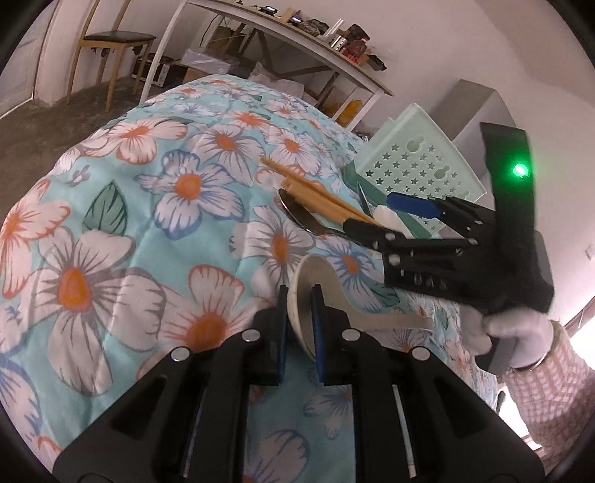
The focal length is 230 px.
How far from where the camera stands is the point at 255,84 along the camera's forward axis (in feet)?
1.199

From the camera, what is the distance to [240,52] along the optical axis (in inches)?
59.28

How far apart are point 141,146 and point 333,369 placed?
0.507ft

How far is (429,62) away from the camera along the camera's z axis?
1502 mm

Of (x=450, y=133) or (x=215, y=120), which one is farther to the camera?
(x=450, y=133)

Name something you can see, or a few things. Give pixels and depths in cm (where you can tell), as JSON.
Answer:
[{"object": "floral cloth", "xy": [123, 230], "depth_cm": 8.0}, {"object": "long shelf table", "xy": [297, 37]}, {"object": "grey cabinet", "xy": [472, 112], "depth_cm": 133.9}, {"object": "chopsticks", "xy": [316, 193], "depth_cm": 18.0}, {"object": "white ceramic soup spoon", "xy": [324, 279]}]

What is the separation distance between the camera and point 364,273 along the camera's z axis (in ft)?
0.553

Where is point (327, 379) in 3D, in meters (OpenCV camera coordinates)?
(0.009, 0.047, 0.064)

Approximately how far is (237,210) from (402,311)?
0.149 metres

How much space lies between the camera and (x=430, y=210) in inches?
7.26

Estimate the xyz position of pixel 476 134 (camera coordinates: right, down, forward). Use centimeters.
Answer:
(159.7, -91.8, 142.7)

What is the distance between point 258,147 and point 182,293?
140 mm

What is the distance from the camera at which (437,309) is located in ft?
0.706

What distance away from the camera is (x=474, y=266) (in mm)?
99

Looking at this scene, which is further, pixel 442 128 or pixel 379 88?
pixel 442 128

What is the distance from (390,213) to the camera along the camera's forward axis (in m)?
0.256

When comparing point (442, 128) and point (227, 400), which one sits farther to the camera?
point (442, 128)

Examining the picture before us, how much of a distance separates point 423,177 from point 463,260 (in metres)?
0.195
